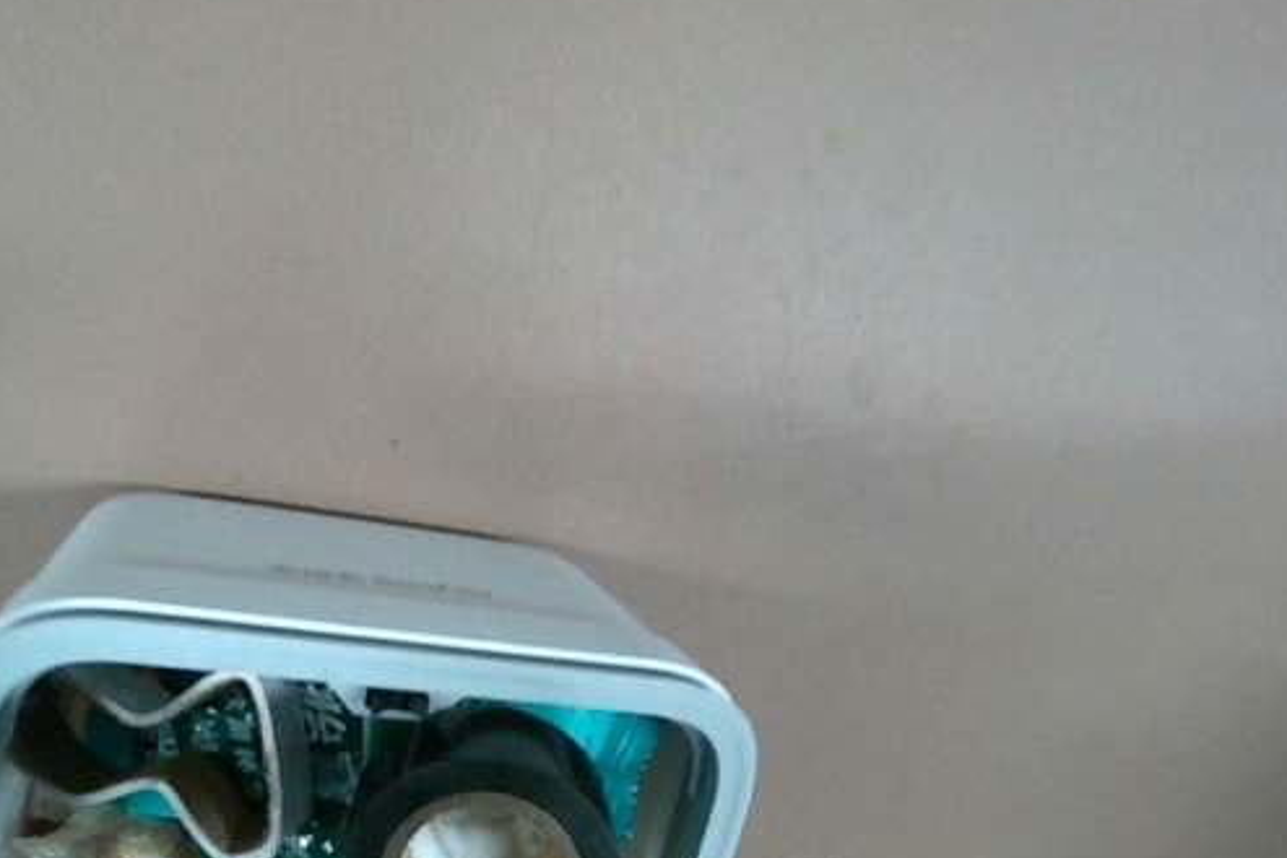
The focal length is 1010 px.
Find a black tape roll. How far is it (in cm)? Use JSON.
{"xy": [490, 776], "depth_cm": 18.1}
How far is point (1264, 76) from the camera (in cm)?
32.2
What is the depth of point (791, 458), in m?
0.318
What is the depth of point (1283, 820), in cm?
41.9
